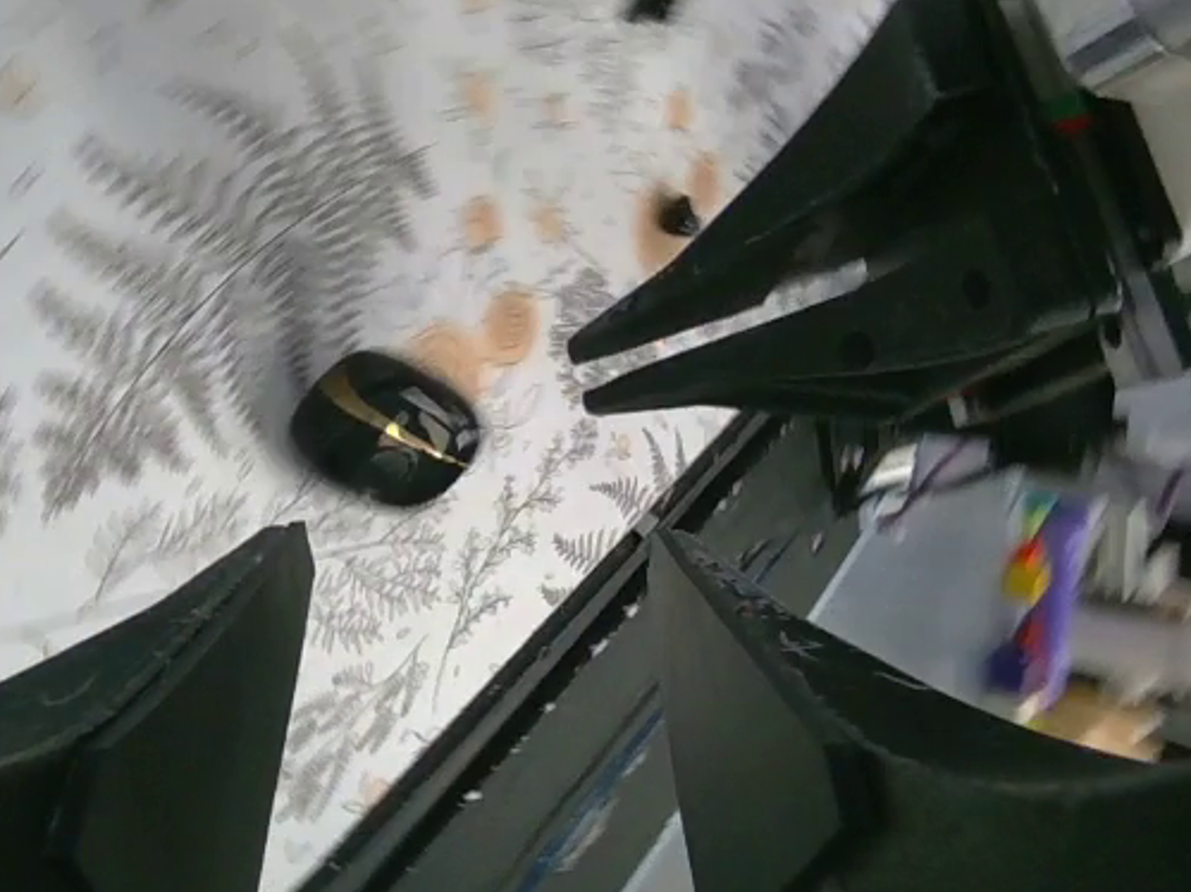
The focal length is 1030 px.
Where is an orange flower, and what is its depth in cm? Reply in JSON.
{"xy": [509, 332], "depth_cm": 37.0}
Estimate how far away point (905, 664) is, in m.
0.740
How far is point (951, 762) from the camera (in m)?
0.067
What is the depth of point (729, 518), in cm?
51.0
